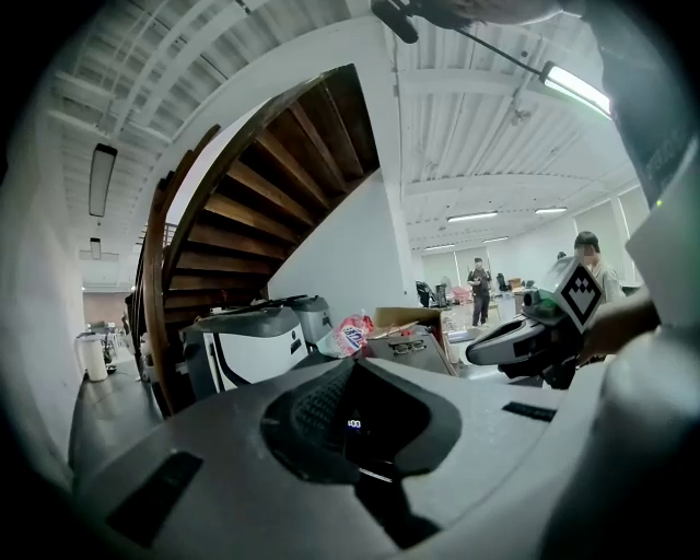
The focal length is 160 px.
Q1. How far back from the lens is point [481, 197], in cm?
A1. 260.3 cm

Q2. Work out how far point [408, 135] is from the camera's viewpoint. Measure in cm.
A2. 134.7 cm

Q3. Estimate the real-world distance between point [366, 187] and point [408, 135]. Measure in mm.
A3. 743 mm

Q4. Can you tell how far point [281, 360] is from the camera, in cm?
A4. 73.6 cm

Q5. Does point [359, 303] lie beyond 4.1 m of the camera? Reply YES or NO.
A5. NO

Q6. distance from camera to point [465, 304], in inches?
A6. 186.3 in

